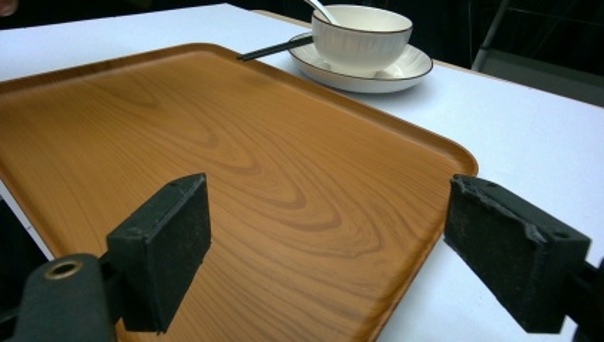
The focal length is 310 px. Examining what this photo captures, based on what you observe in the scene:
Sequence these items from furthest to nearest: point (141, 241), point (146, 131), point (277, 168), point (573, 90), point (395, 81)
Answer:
point (573, 90) → point (395, 81) → point (146, 131) → point (277, 168) → point (141, 241)

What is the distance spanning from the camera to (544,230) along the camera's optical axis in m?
0.066

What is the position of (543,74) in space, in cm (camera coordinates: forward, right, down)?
(128.0, 101.3, -40.5)

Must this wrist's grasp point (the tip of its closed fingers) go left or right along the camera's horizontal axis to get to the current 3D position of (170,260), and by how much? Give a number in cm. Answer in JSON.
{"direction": "left", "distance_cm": 3.9}

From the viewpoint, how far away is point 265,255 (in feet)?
0.567

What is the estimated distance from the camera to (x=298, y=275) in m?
0.165

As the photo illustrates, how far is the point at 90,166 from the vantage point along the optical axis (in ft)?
0.722

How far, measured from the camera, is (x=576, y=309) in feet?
0.212

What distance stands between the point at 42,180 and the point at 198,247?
0.613 ft

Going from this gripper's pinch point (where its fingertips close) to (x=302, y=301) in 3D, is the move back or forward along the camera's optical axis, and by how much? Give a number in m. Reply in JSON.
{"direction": "forward", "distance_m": 0.042}

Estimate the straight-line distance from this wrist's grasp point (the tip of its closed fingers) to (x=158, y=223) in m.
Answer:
0.060

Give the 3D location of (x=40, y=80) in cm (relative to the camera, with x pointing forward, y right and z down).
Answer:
(29.7, -25.2, -8.8)

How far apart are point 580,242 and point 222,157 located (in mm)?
212

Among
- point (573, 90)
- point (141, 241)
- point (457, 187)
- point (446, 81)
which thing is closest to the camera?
point (141, 241)

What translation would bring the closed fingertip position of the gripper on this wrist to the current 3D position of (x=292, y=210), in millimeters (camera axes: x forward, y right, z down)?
(89, -14, 17)

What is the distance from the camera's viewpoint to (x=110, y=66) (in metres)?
0.337

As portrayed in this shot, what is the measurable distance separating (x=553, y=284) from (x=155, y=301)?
0.086m

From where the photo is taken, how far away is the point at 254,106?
0.306 metres

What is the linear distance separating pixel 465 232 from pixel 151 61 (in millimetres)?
384

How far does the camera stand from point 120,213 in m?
0.189

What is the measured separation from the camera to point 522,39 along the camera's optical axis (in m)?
1.287

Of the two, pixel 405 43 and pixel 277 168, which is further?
pixel 405 43

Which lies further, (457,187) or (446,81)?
(446,81)

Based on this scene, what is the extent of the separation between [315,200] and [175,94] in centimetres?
19.5

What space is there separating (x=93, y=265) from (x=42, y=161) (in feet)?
0.709

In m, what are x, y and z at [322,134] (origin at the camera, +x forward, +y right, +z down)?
(0.276, 0.020, -0.033)

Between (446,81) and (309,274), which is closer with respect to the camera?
(309,274)
